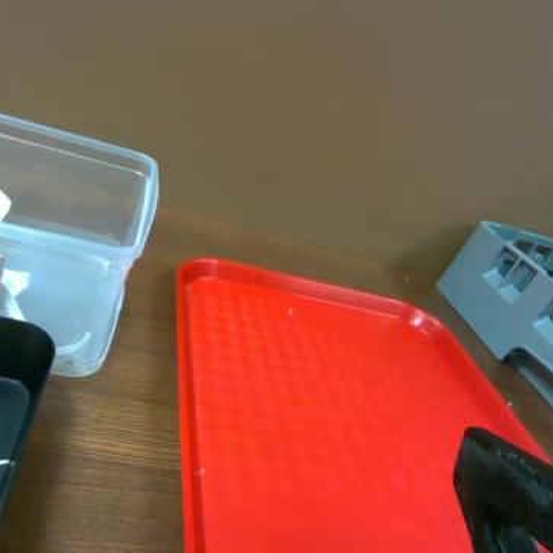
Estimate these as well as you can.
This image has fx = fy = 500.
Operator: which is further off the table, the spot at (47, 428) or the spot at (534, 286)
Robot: the spot at (534, 286)
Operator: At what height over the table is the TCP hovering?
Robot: 0.175 m
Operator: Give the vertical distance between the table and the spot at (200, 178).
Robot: 0.045 m
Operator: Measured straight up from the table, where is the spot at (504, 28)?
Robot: 0.299 m
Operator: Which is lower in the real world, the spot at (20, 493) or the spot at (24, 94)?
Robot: the spot at (20, 493)
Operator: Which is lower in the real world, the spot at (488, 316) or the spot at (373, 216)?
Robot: the spot at (488, 316)
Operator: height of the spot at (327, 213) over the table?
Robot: 0.046 m
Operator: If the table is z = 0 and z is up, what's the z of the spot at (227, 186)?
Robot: 0.044 m
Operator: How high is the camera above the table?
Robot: 0.249 m
